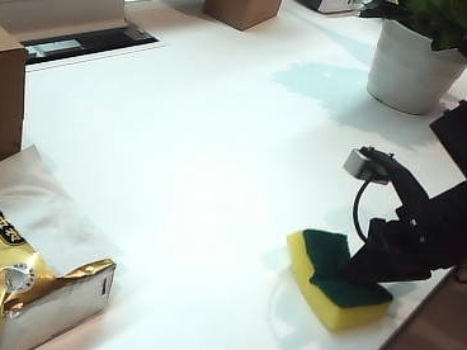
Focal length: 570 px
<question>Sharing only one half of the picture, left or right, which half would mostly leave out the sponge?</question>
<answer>left</answer>
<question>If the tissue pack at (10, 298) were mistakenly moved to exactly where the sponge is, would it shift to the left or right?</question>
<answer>right</answer>
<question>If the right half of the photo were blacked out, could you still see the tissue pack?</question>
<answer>yes</answer>
